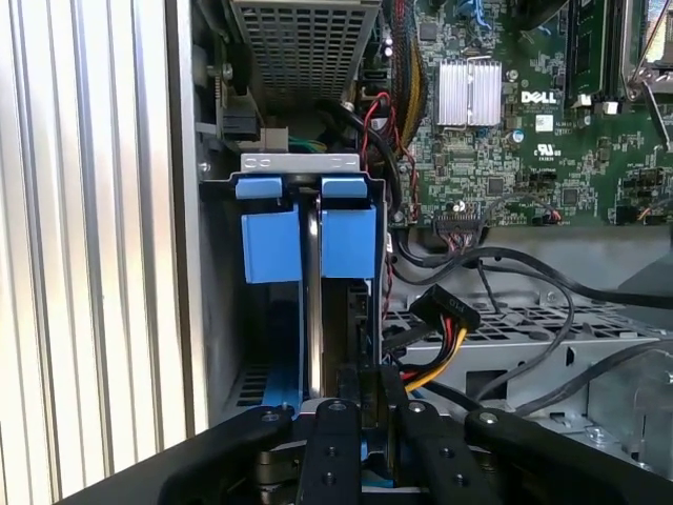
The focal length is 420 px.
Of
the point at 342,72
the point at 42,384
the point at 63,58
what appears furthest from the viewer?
the point at 42,384

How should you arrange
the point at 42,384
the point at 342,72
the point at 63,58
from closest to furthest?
the point at 342,72 → the point at 63,58 → the point at 42,384

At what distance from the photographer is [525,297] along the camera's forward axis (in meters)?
0.33

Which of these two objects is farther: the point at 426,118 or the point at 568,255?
the point at 568,255

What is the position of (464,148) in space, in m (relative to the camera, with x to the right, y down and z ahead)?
(0.091, -0.078, 0.298)

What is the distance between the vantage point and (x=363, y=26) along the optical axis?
0.16 metres

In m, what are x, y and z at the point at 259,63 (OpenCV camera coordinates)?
(-0.037, -0.093, 0.198)

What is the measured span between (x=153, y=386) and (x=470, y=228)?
26.8 centimetres

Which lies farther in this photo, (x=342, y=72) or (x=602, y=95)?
(x=602, y=95)

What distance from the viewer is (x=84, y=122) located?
296 mm

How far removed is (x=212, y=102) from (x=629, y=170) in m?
0.31

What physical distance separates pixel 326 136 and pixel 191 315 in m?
0.18

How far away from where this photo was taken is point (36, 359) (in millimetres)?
310

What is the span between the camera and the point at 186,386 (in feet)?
0.50

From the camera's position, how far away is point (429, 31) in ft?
0.94

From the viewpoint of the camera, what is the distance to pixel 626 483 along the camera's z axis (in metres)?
0.08

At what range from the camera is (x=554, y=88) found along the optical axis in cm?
29.9

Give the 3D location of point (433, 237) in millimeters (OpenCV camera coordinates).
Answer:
(72, -15, 311)

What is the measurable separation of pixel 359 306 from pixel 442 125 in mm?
175

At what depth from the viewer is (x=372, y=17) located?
6.03 inches

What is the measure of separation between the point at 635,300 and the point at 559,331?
2.86 inches

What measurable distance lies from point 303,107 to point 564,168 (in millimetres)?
196

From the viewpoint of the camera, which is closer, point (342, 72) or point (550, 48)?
point (342, 72)
